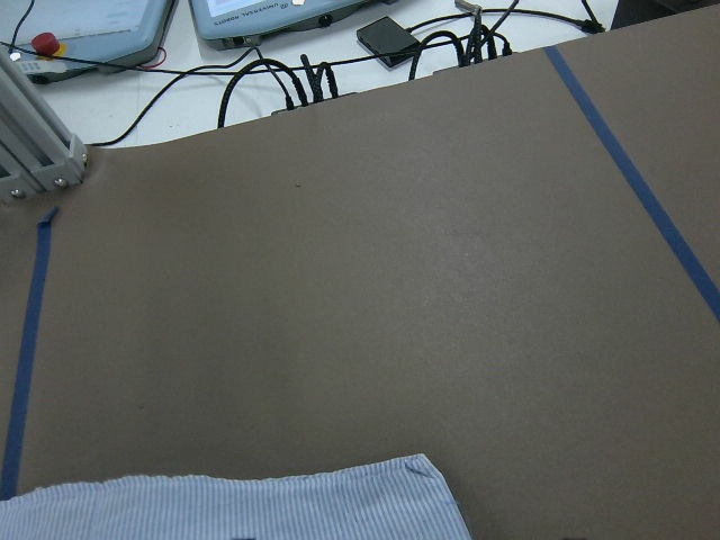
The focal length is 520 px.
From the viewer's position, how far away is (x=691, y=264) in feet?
0.979

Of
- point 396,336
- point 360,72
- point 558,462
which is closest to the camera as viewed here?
point 558,462

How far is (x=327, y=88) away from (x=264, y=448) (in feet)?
1.217

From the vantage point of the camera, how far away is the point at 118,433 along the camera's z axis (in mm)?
288

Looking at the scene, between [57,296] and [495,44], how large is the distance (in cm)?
43.4

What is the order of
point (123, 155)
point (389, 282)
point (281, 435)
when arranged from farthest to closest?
point (123, 155), point (389, 282), point (281, 435)

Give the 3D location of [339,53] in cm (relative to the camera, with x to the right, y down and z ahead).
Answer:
(-2.6, -25.1, 60.7)

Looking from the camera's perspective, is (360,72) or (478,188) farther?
(360,72)

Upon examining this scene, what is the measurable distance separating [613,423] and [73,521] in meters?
0.276

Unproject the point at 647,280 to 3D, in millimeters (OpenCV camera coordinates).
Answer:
(163, 7, 297)

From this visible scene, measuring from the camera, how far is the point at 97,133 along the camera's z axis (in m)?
0.592

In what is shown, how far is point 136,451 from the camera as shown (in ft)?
0.922

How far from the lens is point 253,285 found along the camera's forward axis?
0.328 metres

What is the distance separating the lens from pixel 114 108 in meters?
0.610

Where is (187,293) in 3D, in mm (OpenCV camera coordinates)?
(-111, 16, 331)

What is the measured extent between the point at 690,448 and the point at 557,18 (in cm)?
51.3

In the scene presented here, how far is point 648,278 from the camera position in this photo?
0.297 m

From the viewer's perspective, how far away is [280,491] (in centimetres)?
25.8

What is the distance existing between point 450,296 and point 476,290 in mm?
16

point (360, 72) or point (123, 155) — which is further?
point (360, 72)

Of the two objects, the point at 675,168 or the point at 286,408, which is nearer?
the point at 286,408

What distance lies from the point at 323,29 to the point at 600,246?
46.5 cm

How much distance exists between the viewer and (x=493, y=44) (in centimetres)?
49.7
